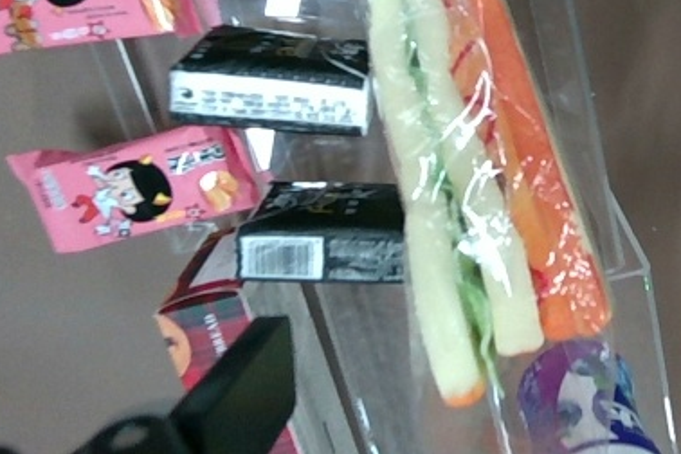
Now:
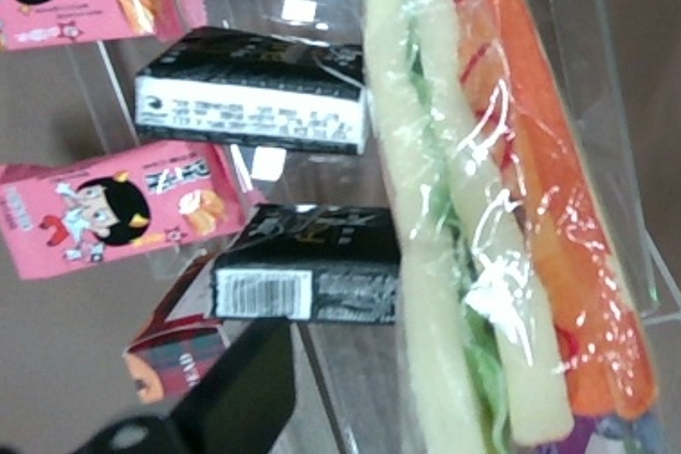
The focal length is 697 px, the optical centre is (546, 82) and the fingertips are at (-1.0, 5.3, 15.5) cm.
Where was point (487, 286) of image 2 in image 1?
[475, 236]
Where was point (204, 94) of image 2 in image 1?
[229, 85]
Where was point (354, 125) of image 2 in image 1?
[358, 110]
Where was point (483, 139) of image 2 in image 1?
[470, 120]
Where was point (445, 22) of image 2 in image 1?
[438, 24]
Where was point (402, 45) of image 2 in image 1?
[402, 43]
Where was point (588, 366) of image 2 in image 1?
[555, 297]
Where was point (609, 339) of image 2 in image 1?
[572, 276]
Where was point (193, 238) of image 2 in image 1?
[211, 214]
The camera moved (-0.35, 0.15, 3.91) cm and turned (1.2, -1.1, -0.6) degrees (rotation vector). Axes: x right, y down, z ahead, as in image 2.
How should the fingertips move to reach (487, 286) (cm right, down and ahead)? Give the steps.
In image 1: (475, 236)
Lens distortion: small
With the camera's turn undone = (475, 236) rotated by (-1.2, 1.1, 0.6) degrees = (486, 250)
Disparity in y = 250 - 286 = -36 px
Pixels from centre = 250 - 82 = 168 px
Depth = (focal length × move down - pixels from centre × move ahead) / disparity = (697 × 0.15 - 168 × 3.91) / (-36) = (104.55 - 656.88) / (-36) = -552.33 / (-36) = 15.3 cm
Right of the camera = (x - centre x) × depth / focal length = (487 - 546) × 15.3 / 697 = -1.3 cm
Down from the camera = (y - centre y) × depth / focal length = (286 - 82) × 15.3 / 697 = 4.5 cm
From the fingertips = (right, down, depth) - fingertips = (-1.3, 4.5, 15.3) - (-1.0, 5.3, 15.5) = (-0.3, -0.8, -0.2) cm
Between the fingers? yes
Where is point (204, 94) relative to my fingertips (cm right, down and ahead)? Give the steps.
In image 1: (229, 85)
Lens distortion: small
With the camera's turn undone = (229, 85) rotated by (-1.2, 1.1, 0.6) degrees = (245, 96)
Disparity in x = 245 - 204 = 41 px
Pixels from centre = 245 - 546 = -301 px
Depth = (focal length × move right - pixels from centre × move ahead) / disparity = (697 × (-0.35) - (-301) × 3.91) / 41 = (-243.95 - (-1176.91)) / 41 = 932.96 / 41 = 22.8 cm
Right of the camera = (x - centre x) × depth / focal length = (204 - 546) × 22.8 / 697 = -11.2 cm
Down from the camera = (y - centre y) × depth / focal length = (94 - 82) × 22.8 / 697 = 0.4 cm
From the fingertips = (right, down, depth) - fingertips = (-11.2, 0.4, 22.8) - (-1.0, 5.3, 15.5) = (-10.2, -4.9, 7.3) cm
Between the fingers? no
